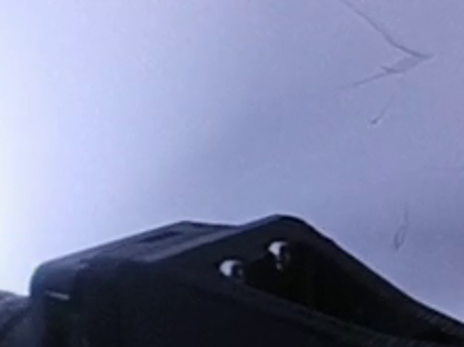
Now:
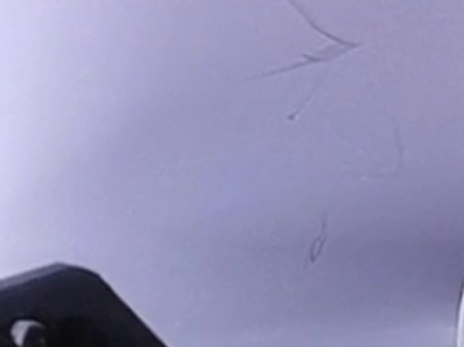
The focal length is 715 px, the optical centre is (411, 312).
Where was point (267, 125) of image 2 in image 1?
[353, 129]
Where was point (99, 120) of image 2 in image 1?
[203, 129]
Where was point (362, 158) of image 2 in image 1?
[437, 155]
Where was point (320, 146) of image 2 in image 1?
[400, 145]
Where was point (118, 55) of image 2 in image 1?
[218, 72]
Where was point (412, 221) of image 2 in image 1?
out of view
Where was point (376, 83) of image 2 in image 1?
[447, 88]
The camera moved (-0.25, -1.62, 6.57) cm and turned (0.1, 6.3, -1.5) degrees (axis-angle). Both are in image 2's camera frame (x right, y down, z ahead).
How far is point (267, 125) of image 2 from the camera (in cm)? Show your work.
In image 1: (353, 129)
Lens distortion: too large to triangulate
Estimated depth ≈ 47.3 cm
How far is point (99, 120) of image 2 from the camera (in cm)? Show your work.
In image 1: (203, 129)
Lens distortion: too large to triangulate
Estimated depth ≈ 44.8 cm
